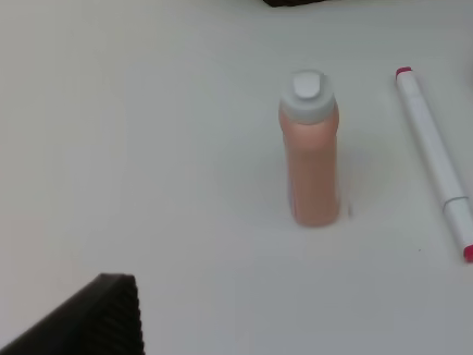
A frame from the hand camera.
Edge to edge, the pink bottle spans three centimetres.
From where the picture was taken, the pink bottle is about thirty-five centimetres away.
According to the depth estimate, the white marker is forty-three centimetres from the camera.
